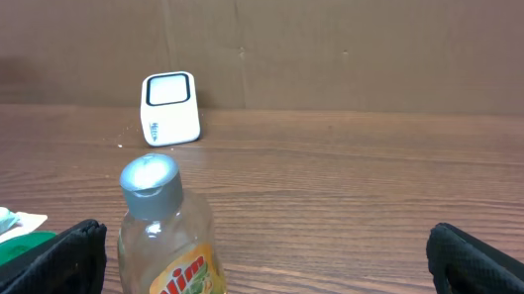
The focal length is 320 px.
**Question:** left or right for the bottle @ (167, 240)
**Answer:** To line up with the bottle @ (167, 240), the gripper must shift left.

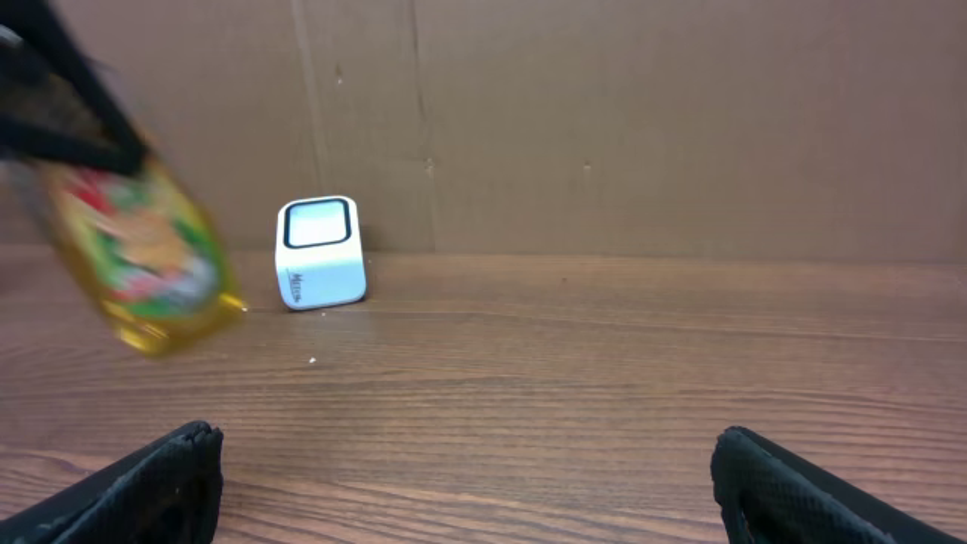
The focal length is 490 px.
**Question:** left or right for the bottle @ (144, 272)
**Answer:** To line up with the bottle @ (144, 272), the gripper must shift left.

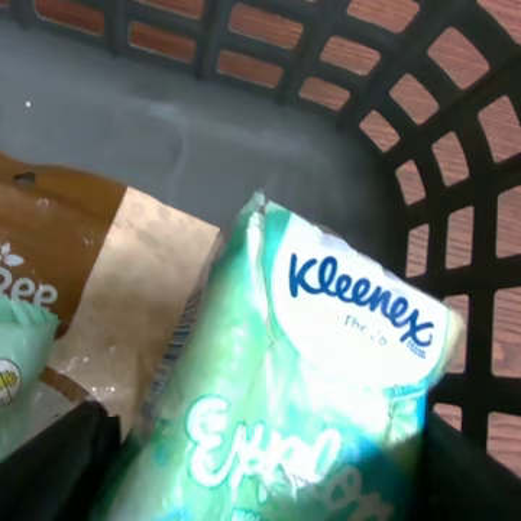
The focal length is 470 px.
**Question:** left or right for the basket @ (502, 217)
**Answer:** To line up with the basket @ (502, 217), the gripper must shift right.

